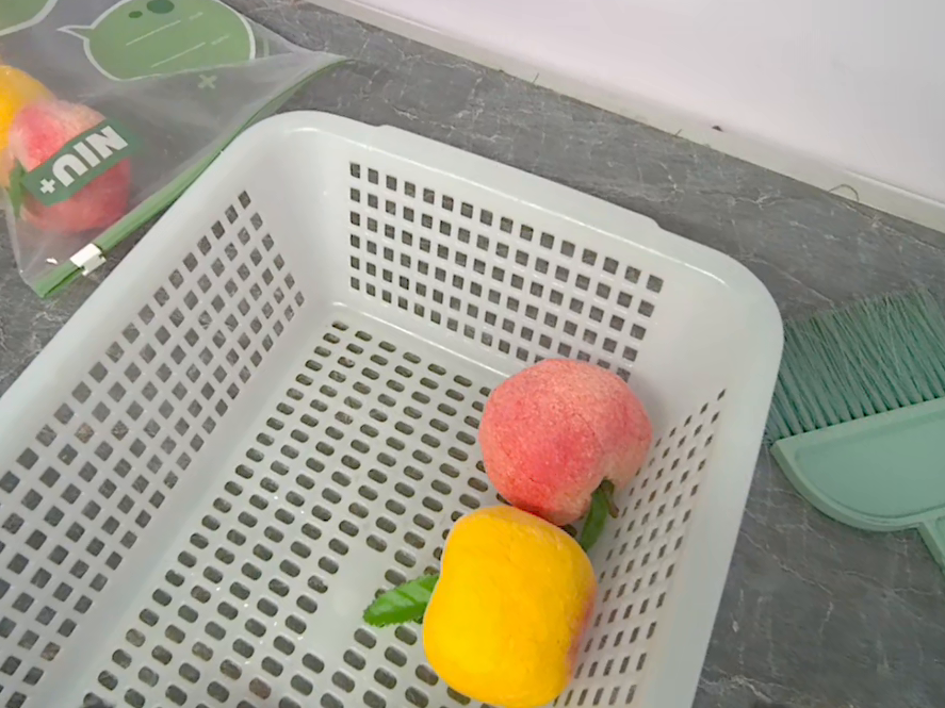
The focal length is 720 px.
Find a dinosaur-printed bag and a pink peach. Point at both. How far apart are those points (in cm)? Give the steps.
Dinosaur-printed bag: at (75, 77), depth ≈ 46.3 cm
Pink peach: at (565, 431), depth ≈ 30.4 cm
Offset across the image ≈ 34.6 cm
Depth offset = 46.3 - 30.4 = 15.9 cm
Straight-line distance = sqrt(offset across the image^2 + depth offset^2) = sqrt(34.6^2 + 15.9^2) = 38.1 cm
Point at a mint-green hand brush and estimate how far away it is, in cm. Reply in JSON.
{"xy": [892, 440], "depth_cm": 36.5}
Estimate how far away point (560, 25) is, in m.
0.516
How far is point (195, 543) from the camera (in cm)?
35.9
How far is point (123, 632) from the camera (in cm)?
33.3
